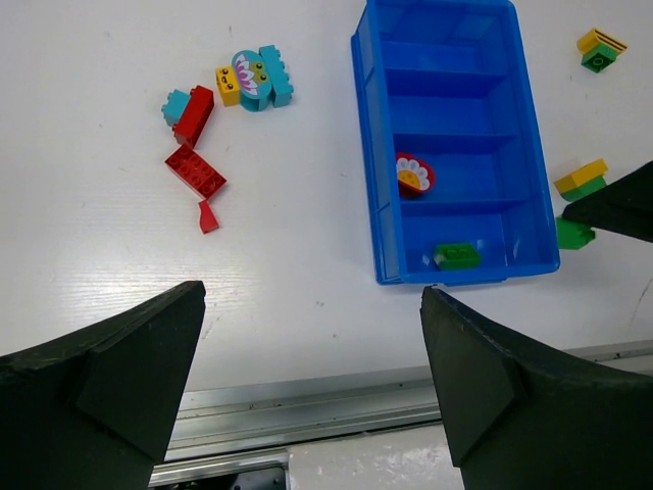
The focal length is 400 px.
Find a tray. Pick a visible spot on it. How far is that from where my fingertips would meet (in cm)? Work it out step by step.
Where the fingertips would meet: at (310, 293), depth ~ 14.9 cm
Tray: at (369, 183), depth ~ 49.5 cm
Ahead = object depth - fingertip depth = 49.5 - 14.9 = 34.6 cm
Right of the fingertips ~ 5.9 cm
Down from the fingertips ~ -9.7 cm
Total distance = sqrt(ahead**2 + right**2 + down**2) = sqrt(34.6**2 + 5.9**2 + (-9.7)**2) = 36.4 cm
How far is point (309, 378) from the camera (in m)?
0.453
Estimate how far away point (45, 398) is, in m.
0.067
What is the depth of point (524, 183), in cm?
48.5
